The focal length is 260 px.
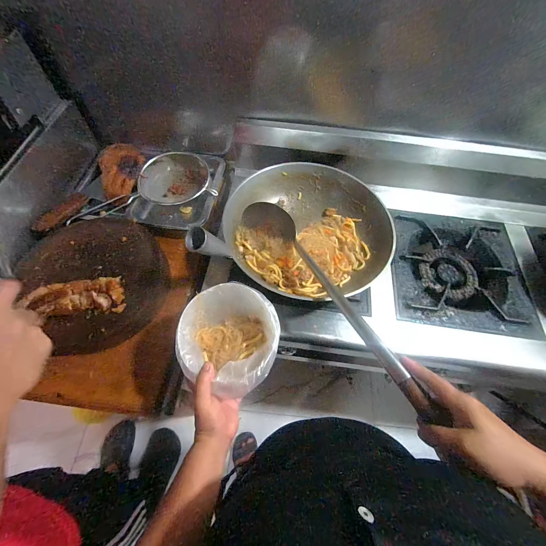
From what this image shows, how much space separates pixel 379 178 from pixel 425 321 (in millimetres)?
607

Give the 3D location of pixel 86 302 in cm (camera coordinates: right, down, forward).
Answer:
(-34.6, 5.4, 48.5)

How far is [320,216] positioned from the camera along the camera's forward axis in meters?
0.631

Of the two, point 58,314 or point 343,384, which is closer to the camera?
point 58,314

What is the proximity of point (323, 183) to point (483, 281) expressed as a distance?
1.418 feet

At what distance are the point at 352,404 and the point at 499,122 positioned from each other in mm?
1184

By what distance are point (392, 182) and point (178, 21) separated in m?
0.779

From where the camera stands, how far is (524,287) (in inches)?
22.72

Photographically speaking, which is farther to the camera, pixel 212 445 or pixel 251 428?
pixel 251 428

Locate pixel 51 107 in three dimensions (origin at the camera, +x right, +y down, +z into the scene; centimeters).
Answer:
(-51.3, -38.3, 60.7)

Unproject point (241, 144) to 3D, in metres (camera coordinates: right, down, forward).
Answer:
(-0.092, -0.370, 0.754)

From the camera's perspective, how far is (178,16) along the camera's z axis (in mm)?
639

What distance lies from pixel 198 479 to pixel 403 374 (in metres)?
0.282

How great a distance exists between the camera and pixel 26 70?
565 millimetres

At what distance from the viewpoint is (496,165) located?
688 millimetres

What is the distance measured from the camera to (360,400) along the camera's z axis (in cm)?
123.8

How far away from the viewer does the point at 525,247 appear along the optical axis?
0.633 metres

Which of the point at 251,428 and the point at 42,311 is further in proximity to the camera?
the point at 251,428

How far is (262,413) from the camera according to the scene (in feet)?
4.147

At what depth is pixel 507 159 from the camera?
65.4 cm

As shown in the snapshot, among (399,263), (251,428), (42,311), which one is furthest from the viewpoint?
(251,428)

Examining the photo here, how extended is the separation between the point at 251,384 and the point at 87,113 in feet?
2.602

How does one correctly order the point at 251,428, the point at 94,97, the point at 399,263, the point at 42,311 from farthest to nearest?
1. the point at 251,428
2. the point at 94,97
3. the point at 399,263
4. the point at 42,311
